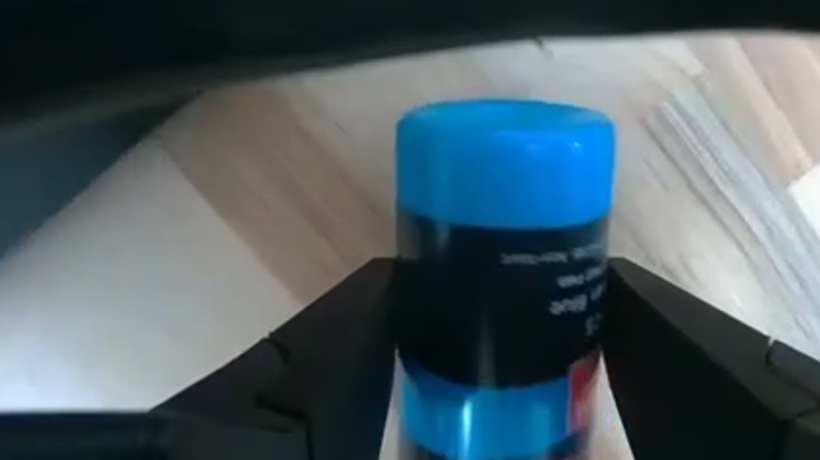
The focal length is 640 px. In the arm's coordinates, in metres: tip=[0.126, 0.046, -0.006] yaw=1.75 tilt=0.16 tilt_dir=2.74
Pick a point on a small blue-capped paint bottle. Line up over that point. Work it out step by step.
Small blue-capped paint bottle: pixel (502, 280)
Spot straight below the gripper: (511, 278)
Gap right in the picture ≈ -0.006 m
Gap up in the picture ≈ 0.008 m
Picture right, in the arm's axes = (cos(yaw), sin(yaw)) = (cos(1.75), sin(1.75)) = (-0.178, 0.984)
Picture up, in the arm's axes = (-sin(yaw), cos(yaw)) = (-0.984, -0.178)
Move = gap right × picture right + gap up × picture up = -0.006 × (-0.178, 0.984) + 0.008 × (-0.984, -0.178) = (-0.007, -0.007) m
Goal = tip + move = (0.126, 0.046) + (-0.007, -0.007) = (0.119, 0.039) m
Distance to move = √((-0.007)² + (-0.007)²) = 0.010 m
Lined up already (within 0.02 m)? 0.010 < 0.02, so yes
